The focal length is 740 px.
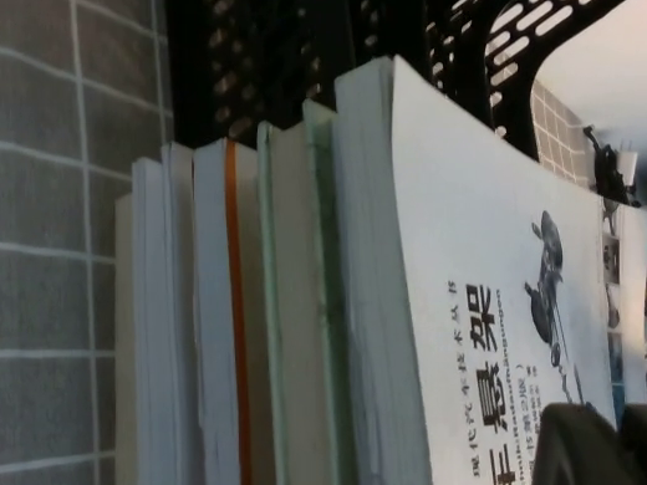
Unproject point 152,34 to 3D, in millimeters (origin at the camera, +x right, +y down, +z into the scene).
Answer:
(-84, -102, 370)

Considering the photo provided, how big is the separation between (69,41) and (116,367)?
143 millimetres

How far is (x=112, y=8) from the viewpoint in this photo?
35.6 centimetres

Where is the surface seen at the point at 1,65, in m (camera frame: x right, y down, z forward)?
(-0.125, -0.069, 0.295)

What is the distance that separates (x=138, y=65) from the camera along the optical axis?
0.36 meters

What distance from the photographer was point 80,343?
28.5 centimetres

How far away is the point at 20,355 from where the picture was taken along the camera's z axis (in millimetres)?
264

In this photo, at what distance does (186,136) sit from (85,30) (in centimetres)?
6.3

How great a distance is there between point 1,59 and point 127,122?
0.195 feet

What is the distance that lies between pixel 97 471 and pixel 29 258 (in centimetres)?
8.4

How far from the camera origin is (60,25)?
0.33 m

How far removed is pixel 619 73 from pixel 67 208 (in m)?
0.74

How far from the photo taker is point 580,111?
0.94m

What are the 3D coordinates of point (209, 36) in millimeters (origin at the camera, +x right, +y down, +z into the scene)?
(-53, -96, 353)

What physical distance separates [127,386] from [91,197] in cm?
8.0

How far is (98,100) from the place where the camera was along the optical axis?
32.9cm

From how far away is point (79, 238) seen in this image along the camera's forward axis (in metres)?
0.30

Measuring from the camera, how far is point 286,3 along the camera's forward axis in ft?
1.08
